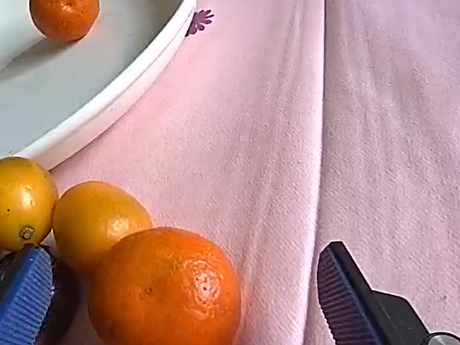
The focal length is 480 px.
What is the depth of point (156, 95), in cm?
24.9
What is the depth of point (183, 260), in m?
0.135
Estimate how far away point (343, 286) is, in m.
0.095
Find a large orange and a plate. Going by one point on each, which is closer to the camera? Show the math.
Large orange: pixel (163, 302), depth ≈ 12.6 cm
Plate: pixel (37, 97), depth ≈ 29.1 cm
Comparison: 12.6 < 29.1
Closer to the camera: large orange
